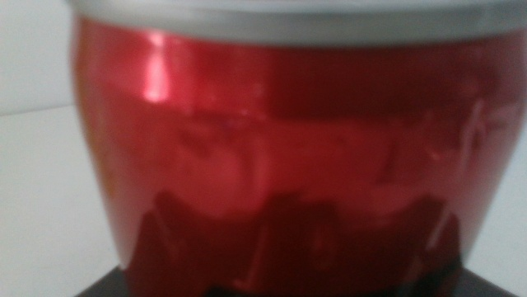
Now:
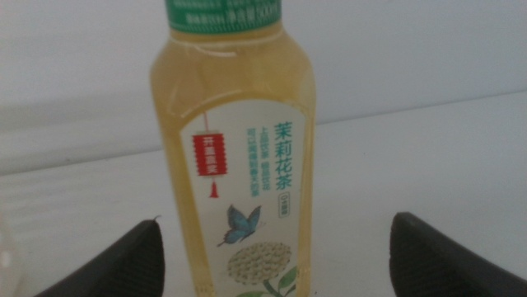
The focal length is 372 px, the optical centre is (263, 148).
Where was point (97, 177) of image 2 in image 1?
out of view
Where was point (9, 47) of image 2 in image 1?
out of view
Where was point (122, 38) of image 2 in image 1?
out of view
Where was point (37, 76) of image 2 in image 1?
out of view
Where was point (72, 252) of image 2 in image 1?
out of view
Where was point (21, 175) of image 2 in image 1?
out of view
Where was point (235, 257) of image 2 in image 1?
out of view
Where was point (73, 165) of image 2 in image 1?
out of view
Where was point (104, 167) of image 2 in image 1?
out of view
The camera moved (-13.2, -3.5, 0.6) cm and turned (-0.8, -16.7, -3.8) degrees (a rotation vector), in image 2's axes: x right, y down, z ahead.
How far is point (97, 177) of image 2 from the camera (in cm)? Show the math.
Same point in image 1: out of view, so can't triangulate
Depth by eye ≈ 30.7 cm
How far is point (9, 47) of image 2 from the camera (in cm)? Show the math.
Same point in image 1: out of view, so can't triangulate
Depth by eye ≈ 27.0 cm
